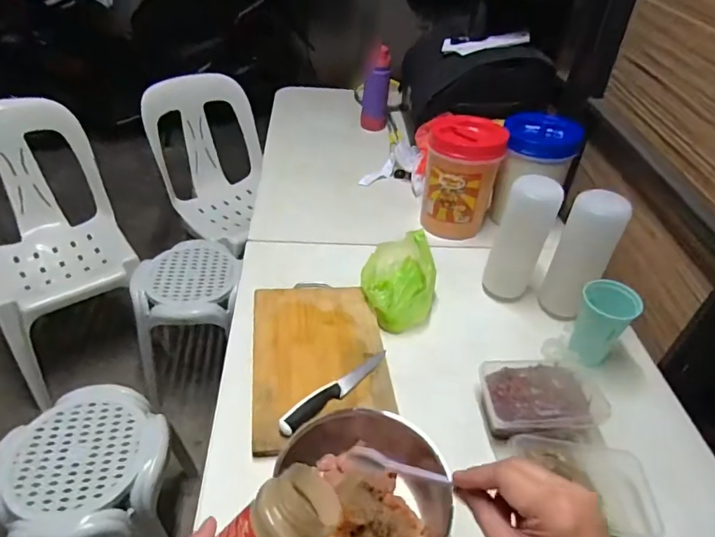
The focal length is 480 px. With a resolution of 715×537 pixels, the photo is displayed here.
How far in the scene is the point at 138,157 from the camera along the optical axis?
2.199 m

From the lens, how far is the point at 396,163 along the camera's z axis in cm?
122.1

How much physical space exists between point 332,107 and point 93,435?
109.3 centimetres

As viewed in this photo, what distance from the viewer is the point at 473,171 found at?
95.1cm

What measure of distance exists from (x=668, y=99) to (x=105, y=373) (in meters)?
1.584

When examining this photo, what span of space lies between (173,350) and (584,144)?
1.352m

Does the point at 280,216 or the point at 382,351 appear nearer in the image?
the point at 382,351

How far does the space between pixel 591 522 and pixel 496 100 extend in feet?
3.685

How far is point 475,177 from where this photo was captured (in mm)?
958

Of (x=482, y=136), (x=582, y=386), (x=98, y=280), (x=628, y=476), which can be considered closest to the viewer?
(x=628, y=476)

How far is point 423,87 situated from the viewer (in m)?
1.266

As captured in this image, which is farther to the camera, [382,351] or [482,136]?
[482,136]

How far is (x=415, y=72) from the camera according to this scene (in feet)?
4.154

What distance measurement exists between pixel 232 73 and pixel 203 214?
120.3cm

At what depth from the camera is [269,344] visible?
77.2cm

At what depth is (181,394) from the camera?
1.486 meters

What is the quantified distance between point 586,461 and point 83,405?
957 mm

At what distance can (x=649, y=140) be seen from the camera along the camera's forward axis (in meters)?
0.934

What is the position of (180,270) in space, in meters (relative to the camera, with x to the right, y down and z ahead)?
(-0.485, 0.005, 1.306)

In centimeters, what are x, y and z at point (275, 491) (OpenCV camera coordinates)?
(-6.7, 18.3, 39.1)

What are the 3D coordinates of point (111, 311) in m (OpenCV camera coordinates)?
(-0.845, 0.146, 1.635)

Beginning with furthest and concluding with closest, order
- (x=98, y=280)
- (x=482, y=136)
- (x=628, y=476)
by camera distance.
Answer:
1. (x=98, y=280)
2. (x=482, y=136)
3. (x=628, y=476)

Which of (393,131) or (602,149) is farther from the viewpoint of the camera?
(393,131)
